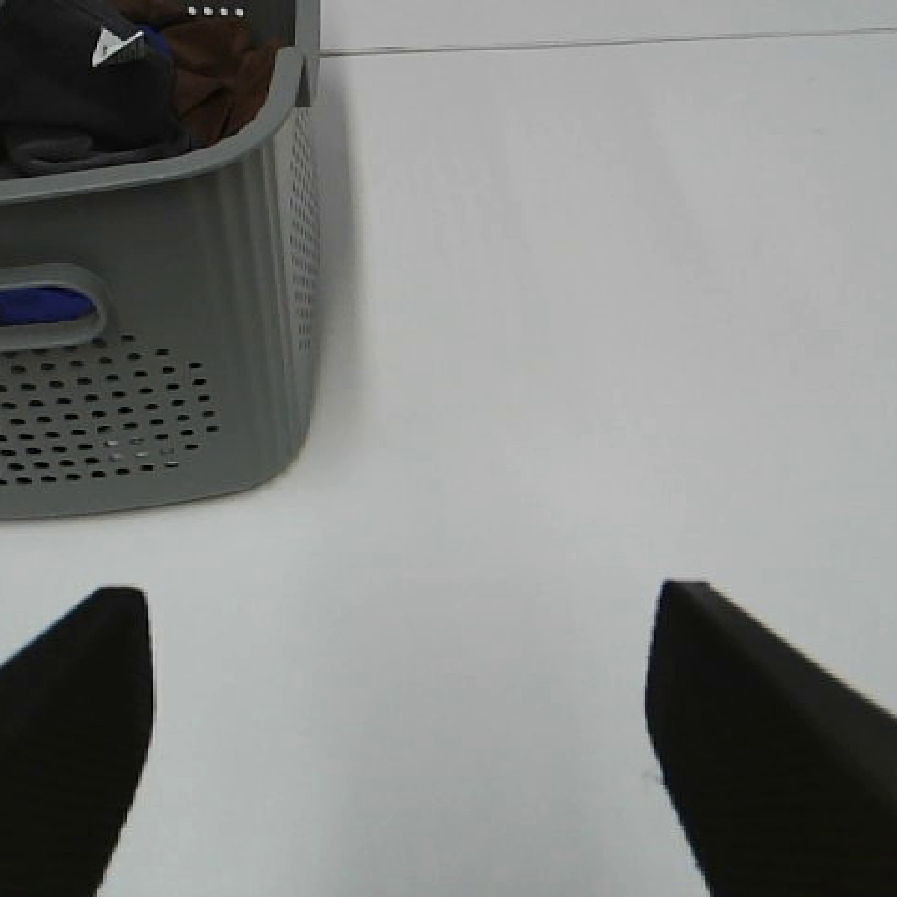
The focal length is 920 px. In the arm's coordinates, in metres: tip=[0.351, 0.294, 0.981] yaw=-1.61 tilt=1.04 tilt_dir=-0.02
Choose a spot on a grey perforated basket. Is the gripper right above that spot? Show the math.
Grey perforated basket: at (85, 402)
Where the gripper would land: below the picture
Gap right in the picture ~ -0.121 m
Gap up in the picture ~ 0.173 m
Picture right, in the arm's axes = (cos(yaw), sin(yaw)) = (cos(-1.61), sin(-1.61)) = (-0.039, -0.999)
Picture up, in the arm's axes = (-sin(yaw), cos(yaw)) = (0.999, -0.039)
Move = gap right * picture right + gap up * picture up = -0.121 * (-0.039, -0.999) + 0.173 * (0.999, -0.039) = (0.178, 0.114) m
New position = tip + move = (0.351, 0.294) + (0.178, 0.114) = (0.529, 0.408) m
Distance to move = sqrt(0.178**2 + 0.114**2) = 0.211 m
Lined up (within 0.02 m)? 0.211 >= 0.02, so no
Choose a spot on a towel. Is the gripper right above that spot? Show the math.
Towel: at (66, 118)
Where the gripper would land: below the picture
Gap right in the picture ~ -0.155 m
Gap up in the picture ~ 0.326 m
Picture right, in the arm's axes = (cos(yaw), sin(yaw)) = (cos(-1.61), sin(-1.61)) = (-0.039, -0.999)
Picture up, in the arm's axes = (-sin(yaw), cos(yaw)) = (0.999, -0.039)
Move = gap right * picture right + gap up * picture up = -0.155 * (-0.039, -0.999) + 0.326 * (0.999, -0.039) = (0.332, 0.142) m
New position = tip + move = (0.351, 0.294) + (0.332, 0.142) = (0.683, 0.436) m
Distance to move = sqrt(0.332**2 + 0.142**2) = 0.361 m
Lined up (within 0.02 m)? 0.361 >= 0.02, so no
